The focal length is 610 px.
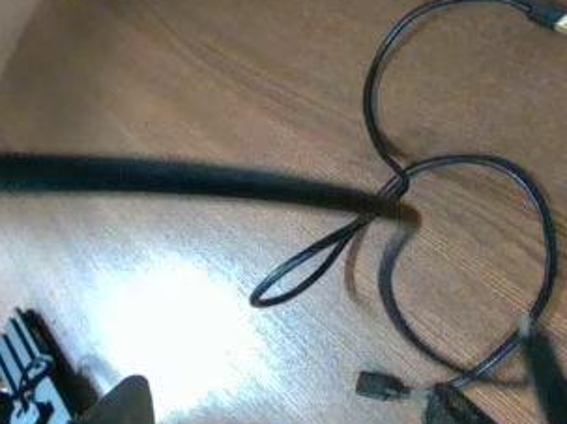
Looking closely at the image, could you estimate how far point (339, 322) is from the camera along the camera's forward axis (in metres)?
0.423

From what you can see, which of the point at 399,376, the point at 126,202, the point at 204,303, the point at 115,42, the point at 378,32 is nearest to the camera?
the point at 399,376

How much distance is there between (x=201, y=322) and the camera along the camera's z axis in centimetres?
50.5

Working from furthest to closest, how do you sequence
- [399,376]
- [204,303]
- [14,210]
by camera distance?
1. [14,210]
2. [204,303]
3. [399,376]

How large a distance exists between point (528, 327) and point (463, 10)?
0.729 ft

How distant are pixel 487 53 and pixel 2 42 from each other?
2.325 feet

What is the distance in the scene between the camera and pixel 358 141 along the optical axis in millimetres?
449

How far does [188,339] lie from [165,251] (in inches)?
3.45

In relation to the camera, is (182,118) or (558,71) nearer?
(558,71)

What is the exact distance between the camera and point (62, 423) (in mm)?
542

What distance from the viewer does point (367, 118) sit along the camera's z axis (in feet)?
1.462

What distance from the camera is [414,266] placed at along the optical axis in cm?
39.7

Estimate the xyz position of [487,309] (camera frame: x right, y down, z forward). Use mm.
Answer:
(121, 58, 361)

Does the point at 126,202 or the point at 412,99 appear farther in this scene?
the point at 126,202

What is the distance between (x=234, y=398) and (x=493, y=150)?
10.24 inches

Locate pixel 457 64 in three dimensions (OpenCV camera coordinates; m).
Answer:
(0.120, -0.102, 0.412)

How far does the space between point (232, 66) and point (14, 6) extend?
0.453 m

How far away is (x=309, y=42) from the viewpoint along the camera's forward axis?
505 mm

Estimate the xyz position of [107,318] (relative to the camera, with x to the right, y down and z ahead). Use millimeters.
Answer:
(-167, 101, 583)

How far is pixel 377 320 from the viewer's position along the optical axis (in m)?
0.405

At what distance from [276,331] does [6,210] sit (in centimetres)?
46.5

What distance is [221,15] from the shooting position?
58.8 centimetres

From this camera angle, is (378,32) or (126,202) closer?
(378,32)
